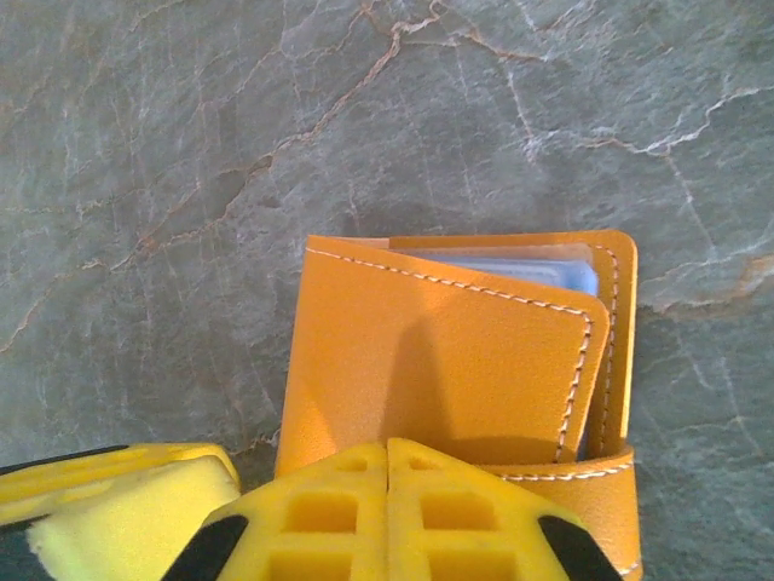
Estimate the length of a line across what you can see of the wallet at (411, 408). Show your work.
Real size ≈ 7.5 cm
Endpoints: (284, 411), (628, 404)
Apparent size = sqrt((628 - 284)^2 + (411 - 404)^2) = 344 px
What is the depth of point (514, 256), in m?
0.100
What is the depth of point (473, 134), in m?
0.115
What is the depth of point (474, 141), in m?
0.115
